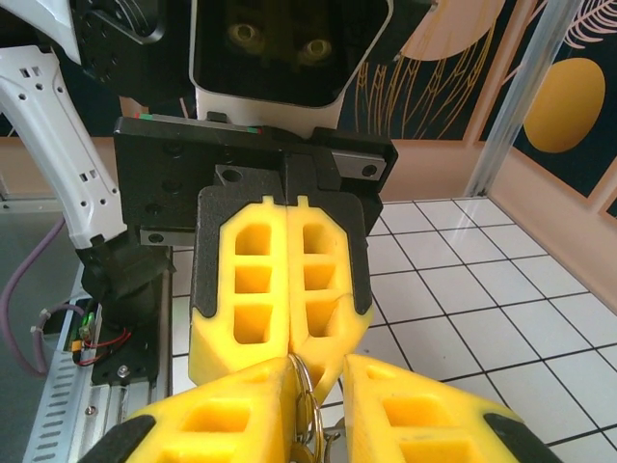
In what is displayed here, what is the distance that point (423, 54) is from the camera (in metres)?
0.71

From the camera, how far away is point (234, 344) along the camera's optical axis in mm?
95

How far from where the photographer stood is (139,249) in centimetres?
42.2

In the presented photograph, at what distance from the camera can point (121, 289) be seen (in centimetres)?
41.0

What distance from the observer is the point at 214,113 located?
144 mm

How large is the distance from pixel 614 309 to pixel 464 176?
418 mm

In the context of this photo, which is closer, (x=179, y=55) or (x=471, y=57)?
(x=179, y=55)

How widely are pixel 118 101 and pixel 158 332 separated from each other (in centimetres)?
39.3

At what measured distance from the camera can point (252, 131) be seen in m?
0.14

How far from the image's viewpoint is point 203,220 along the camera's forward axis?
4.18 inches

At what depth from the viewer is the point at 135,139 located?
4.50 inches

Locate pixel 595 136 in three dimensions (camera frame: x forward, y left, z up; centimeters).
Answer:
(68.1, -51.9, 17.9)

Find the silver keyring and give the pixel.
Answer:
(310,406)

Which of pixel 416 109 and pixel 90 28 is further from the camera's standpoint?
pixel 416 109

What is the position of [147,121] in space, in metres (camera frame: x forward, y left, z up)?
(0.118, 0.050, 0.036)

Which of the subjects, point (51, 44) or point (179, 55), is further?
point (51, 44)

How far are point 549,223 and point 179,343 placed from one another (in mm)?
745

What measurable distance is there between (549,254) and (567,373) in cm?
29.2
